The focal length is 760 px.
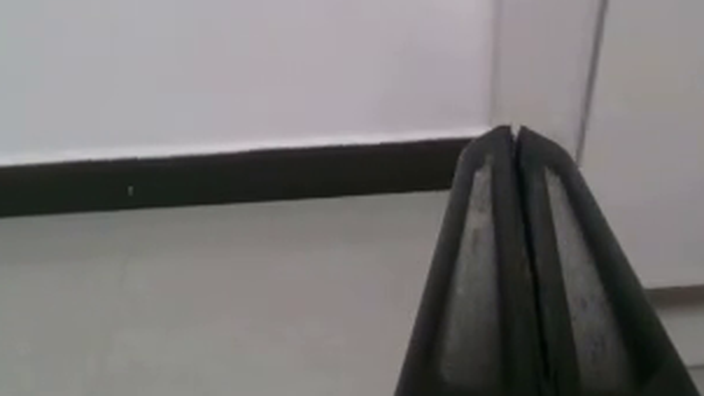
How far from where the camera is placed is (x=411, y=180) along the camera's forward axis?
67.6 cm

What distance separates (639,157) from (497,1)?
0.22 m

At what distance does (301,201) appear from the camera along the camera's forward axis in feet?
2.25

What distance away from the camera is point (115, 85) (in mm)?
615

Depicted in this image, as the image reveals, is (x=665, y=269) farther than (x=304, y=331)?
No

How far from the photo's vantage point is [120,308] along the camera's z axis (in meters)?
0.63

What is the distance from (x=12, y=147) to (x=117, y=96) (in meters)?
0.10

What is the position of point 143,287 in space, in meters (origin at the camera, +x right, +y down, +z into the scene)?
(-0.167, 0.072, 0.644)

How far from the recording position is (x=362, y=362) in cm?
58.7

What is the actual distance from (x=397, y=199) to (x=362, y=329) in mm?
131

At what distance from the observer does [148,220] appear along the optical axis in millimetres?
688

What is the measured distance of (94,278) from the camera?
65.5 centimetres

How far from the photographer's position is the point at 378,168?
0.67m

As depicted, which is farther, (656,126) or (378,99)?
(378,99)

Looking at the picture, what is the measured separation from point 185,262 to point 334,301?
0.13m

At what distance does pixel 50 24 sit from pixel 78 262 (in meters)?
0.20

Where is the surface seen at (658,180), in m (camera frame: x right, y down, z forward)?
(0.173, -0.010, 0.411)

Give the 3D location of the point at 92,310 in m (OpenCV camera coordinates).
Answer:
(-0.204, 0.090, 0.636)

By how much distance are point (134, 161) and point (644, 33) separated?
17.63 inches

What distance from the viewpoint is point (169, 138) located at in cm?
64.8
